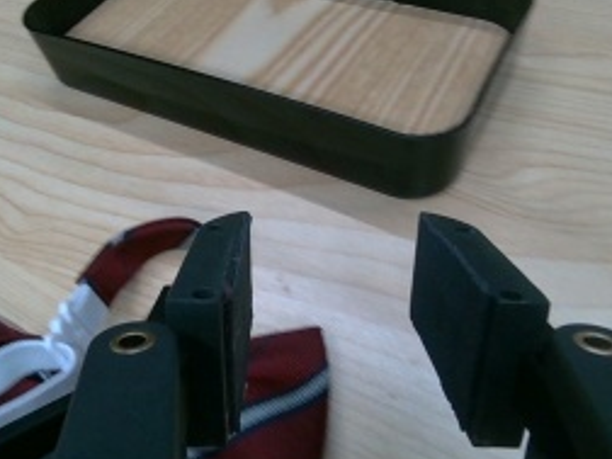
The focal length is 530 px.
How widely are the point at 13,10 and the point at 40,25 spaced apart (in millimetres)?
79

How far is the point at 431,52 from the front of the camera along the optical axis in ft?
0.704

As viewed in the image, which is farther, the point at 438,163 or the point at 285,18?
the point at 285,18

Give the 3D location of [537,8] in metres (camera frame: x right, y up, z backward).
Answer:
(0.104, 0.099, -0.240)

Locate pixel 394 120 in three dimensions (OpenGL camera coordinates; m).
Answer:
(0.032, 0.040, -0.195)

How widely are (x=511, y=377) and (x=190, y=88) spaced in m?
0.159

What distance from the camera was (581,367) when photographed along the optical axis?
65 millimetres

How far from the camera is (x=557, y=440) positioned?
6.4 cm

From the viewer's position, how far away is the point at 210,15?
24.8cm

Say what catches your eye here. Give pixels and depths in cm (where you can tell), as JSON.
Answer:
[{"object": "tray", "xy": [263, 117], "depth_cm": 18.8}, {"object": "bow tie", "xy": [280, 416]}]

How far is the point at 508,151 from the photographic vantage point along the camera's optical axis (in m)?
0.193

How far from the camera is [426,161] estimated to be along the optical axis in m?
0.167

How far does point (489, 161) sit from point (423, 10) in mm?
83

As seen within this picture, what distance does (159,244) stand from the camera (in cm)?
17.6

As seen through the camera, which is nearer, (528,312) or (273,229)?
(528,312)

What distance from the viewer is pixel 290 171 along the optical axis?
19.8cm

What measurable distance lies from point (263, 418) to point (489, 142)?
0.128 meters

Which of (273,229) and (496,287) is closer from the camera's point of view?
(496,287)
